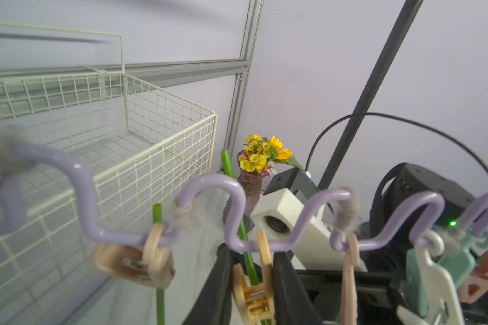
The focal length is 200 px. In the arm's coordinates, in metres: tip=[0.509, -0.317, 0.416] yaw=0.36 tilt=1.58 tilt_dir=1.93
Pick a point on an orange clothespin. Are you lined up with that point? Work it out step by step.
Orange clothespin: pixel (252, 298)
Where the gripper would land, going straight down: (254, 258)
Error right in the image ~ 0.001 m
Error up in the image ~ -0.014 m
Image right, in the arm's axes = (cos(yaw), sin(yaw)) = (cos(0.36), sin(0.36)) = (0.936, 0.352)
Image up, in the arm's axes = (-sin(yaw), cos(yaw)) = (-0.352, 0.936)
Move = error right * image right + error up * image up = 0.001 * (0.936, 0.352) + (-0.014) * (-0.352, 0.936) = (0.006, -0.013) m
Target = tip + move = (0.509, -0.317) + (0.006, -0.013) = (0.515, -0.330) m
Length of the move = sqrt(0.006**2 + (-0.013)**2) = 0.014 m
Lined up (within 0.02 m)? 0.014 < 0.02, so yes
